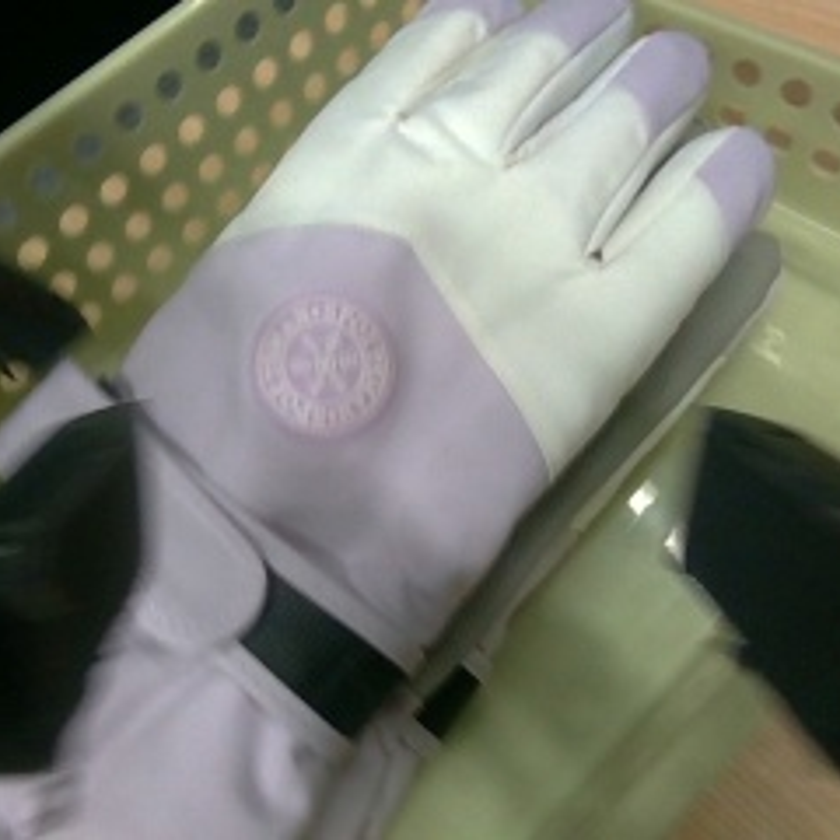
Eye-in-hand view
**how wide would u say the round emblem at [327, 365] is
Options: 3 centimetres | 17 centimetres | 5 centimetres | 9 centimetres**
3 centimetres

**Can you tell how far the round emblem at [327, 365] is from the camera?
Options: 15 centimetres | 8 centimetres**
15 centimetres

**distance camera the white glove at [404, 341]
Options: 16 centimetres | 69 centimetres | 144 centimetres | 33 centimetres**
16 centimetres

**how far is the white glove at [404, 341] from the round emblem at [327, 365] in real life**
2 centimetres

